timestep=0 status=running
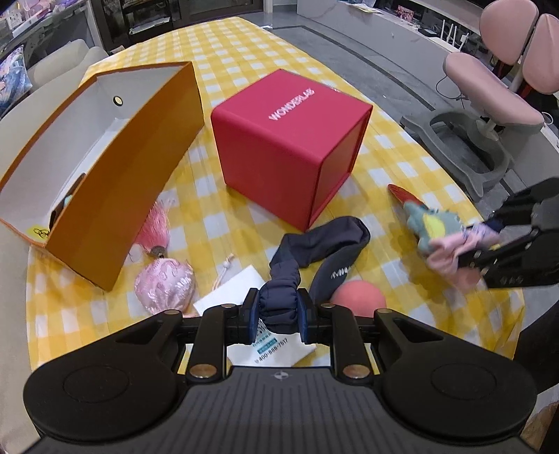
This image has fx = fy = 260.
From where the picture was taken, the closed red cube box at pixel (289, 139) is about 193 mm away.
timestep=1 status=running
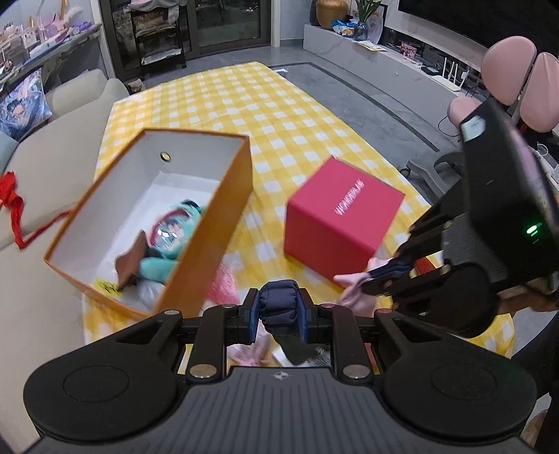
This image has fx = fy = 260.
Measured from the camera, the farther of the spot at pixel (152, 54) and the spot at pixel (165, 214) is the spot at pixel (152, 54).
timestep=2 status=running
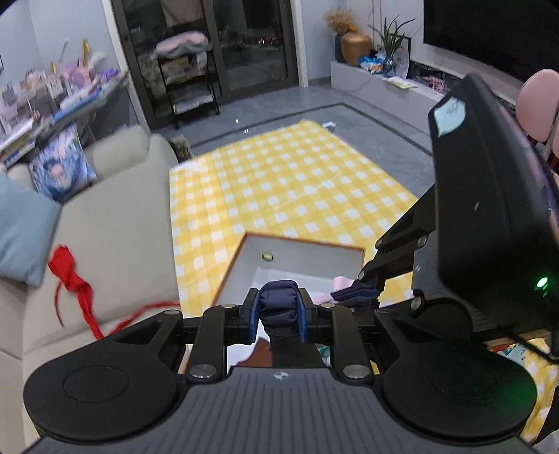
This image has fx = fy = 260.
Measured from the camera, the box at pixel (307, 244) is 428 mm away.
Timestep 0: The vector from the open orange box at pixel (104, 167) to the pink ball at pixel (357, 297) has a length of 254 mm.
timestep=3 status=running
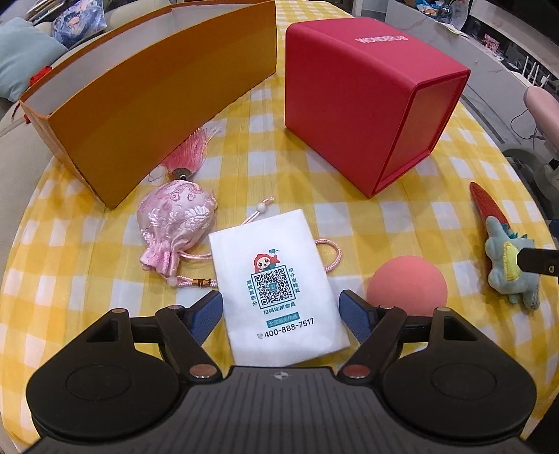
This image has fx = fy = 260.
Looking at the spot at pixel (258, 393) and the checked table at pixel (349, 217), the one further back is the checked table at pixel (349, 217).
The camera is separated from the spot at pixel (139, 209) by 176 mm.
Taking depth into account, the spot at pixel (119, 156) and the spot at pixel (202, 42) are 131 mm apart.
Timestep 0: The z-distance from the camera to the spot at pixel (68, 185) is 315 mm.
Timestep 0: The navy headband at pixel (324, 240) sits 259 mm from the camera.
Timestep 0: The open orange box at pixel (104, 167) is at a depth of 197 mm.
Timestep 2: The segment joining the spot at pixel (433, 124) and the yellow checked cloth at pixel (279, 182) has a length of 644 mm.
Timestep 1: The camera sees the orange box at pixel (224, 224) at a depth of 350 mm.
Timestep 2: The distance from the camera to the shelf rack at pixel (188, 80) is 1802 mm.
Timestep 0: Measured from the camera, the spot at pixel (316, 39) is 1482 mm away.
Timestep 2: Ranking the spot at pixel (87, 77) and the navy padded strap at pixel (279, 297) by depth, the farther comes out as the spot at pixel (87, 77).
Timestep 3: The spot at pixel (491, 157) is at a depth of 242 mm.
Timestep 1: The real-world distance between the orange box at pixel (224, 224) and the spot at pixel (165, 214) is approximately 114 mm.
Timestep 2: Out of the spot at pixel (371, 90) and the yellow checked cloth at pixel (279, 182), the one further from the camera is the spot at pixel (371, 90).
